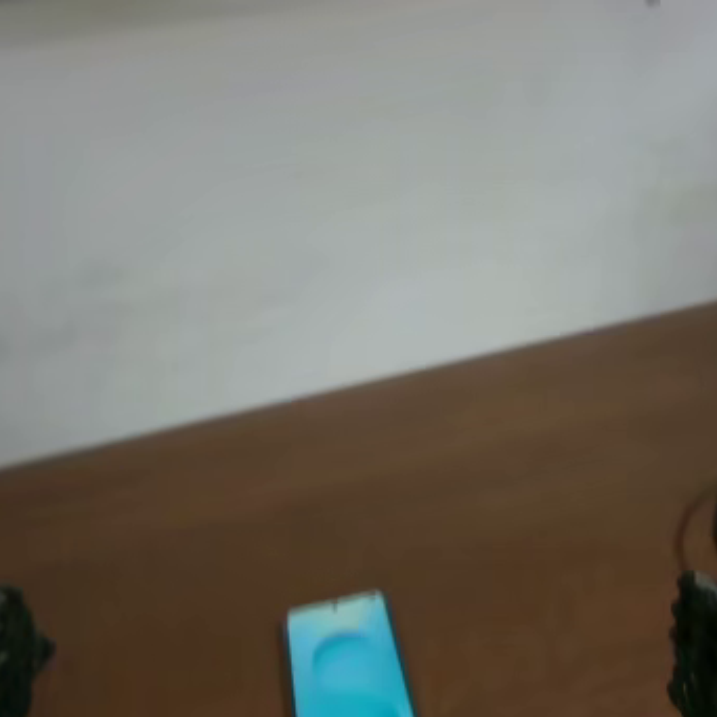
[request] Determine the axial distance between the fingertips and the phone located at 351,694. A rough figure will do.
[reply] Approx. 0.21 m
